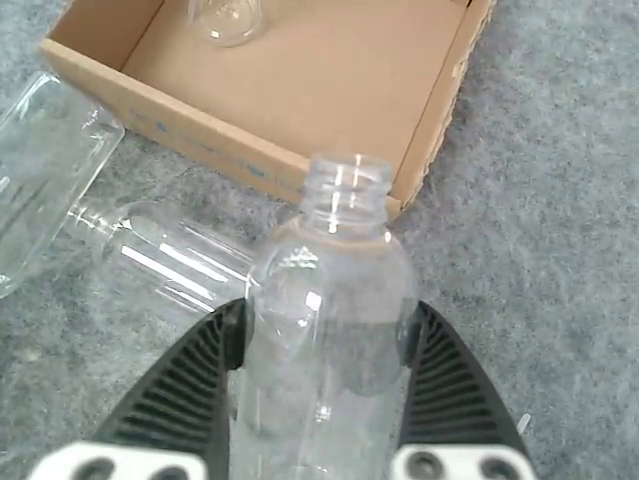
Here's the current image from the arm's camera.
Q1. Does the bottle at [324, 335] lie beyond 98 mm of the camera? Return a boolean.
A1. True

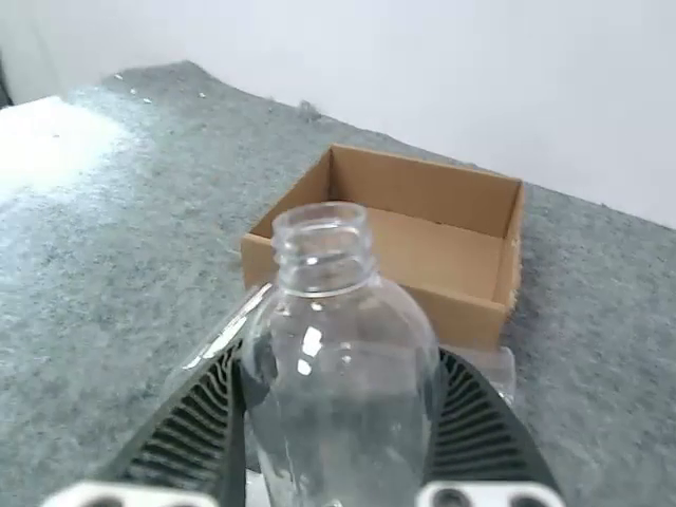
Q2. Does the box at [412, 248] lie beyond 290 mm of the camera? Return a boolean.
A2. True

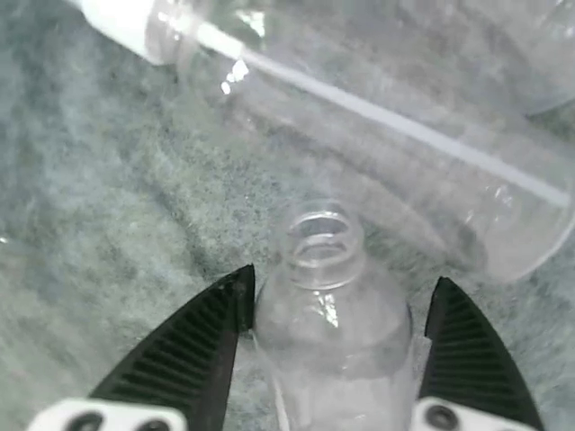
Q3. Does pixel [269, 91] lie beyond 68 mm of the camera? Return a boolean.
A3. True

